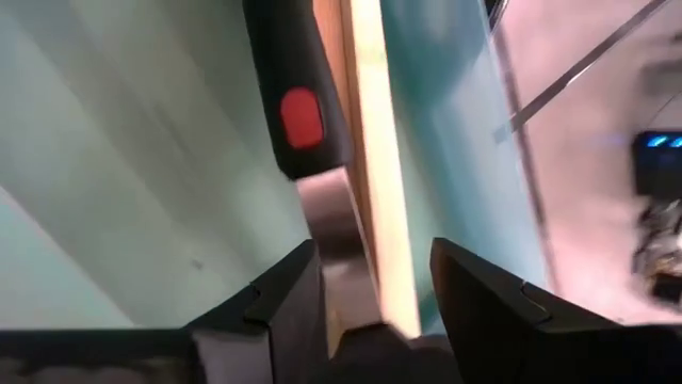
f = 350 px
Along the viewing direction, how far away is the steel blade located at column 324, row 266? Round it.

11 centimetres

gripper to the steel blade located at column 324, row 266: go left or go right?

Left

